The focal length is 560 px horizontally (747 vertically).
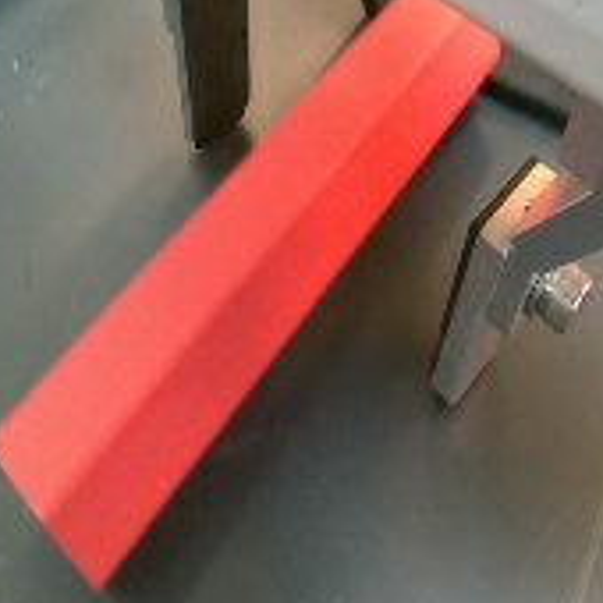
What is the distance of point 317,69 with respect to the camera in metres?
0.189

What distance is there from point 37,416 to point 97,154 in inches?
3.55

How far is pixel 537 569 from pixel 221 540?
0.219ft

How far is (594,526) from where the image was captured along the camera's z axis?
11.8 cm

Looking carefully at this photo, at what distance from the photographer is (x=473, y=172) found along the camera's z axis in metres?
0.166

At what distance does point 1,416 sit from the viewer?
0.133 metres

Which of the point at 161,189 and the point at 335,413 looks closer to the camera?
the point at 335,413

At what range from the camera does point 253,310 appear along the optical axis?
0.383ft

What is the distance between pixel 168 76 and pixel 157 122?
0.057ft

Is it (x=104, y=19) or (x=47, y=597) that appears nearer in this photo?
(x=47, y=597)

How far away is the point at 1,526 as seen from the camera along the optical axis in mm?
121

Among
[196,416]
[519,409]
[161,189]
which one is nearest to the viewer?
[196,416]

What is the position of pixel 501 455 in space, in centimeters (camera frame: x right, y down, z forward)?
(4.6, 2.6, 12.6)

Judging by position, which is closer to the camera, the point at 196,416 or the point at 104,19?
the point at 196,416

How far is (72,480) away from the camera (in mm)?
95

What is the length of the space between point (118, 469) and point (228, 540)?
3.0 centimetres

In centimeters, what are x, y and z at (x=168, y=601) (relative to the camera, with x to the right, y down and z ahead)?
(-2.8, 4.7, 11.3)

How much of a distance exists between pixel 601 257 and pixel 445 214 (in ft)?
0.137

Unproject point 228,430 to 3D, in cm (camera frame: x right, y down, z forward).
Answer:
(-1.7, 2.3, 13.0)

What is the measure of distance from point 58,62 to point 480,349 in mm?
160

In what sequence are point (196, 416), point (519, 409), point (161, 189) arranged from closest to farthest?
point (196, 416), point (519, 409), point (161, 189)

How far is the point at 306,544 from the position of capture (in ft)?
0.387

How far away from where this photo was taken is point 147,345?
10.7 cm
